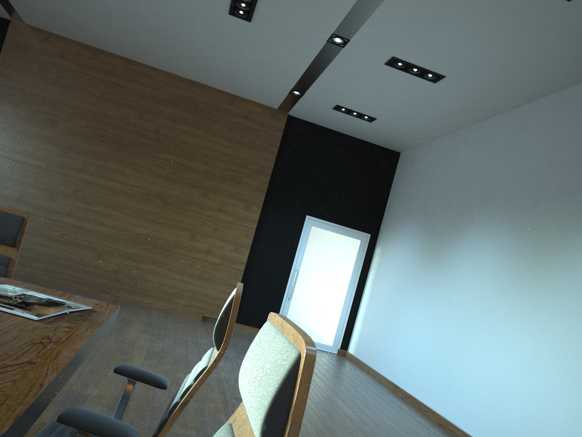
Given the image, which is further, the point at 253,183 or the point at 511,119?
the point at 253,183

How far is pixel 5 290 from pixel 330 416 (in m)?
3.46

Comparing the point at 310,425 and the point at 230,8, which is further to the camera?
the point at 230,8

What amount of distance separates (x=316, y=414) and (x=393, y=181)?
5452 millimetres

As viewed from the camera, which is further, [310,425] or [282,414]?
[310,425]

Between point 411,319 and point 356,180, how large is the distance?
298 centimetres

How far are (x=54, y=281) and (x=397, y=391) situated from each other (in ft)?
17.5

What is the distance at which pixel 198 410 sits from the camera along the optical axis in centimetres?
396

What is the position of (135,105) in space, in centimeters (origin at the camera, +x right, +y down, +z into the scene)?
(-246, -177, 850)

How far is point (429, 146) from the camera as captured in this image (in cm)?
834

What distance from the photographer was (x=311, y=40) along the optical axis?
599 centimetres

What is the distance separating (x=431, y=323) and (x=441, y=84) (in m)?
2.89

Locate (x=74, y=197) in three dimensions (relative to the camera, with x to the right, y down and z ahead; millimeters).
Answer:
(-3342, -326, 8266)

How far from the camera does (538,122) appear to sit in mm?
5691

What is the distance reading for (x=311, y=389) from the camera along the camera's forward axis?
5.75 m

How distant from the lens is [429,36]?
204 inches

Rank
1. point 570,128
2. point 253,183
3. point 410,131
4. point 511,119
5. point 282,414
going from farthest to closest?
point 253,183 > point 410,131 > point 511,119 > point 570,128 > point 282,414

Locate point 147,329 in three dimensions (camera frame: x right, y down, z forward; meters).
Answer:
(-1.80, 1.39, 6.61)

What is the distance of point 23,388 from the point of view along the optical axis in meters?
1.20

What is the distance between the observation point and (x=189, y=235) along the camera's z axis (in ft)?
28.2

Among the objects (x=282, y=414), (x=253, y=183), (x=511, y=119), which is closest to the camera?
(x=282, y=414)

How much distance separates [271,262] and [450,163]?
333 centimetres

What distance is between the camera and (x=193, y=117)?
867 centimetres
